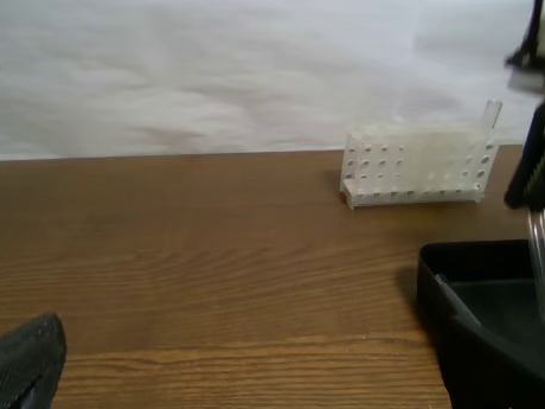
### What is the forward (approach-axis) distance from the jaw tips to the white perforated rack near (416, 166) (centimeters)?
About 37 cm along the axis.

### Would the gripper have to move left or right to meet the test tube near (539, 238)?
I'm going with right.

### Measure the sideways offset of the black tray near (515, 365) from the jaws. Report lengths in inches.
From here, 2 in to the right.

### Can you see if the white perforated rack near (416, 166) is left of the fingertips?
nope

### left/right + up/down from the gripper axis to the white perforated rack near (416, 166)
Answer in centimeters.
Go 19 cm to the right and 10 cm down.

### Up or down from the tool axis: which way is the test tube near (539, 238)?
For pointing at the test tube near (539, 238), the required vertical shift in the gripper's frame is down.

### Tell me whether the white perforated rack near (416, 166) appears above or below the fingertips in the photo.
In the photo, the white perforated rack near (416, 166) is above the fingertips.

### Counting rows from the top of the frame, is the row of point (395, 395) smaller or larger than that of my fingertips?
The row number is larger for point (395, 395).

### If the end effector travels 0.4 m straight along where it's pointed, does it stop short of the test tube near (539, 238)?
nope

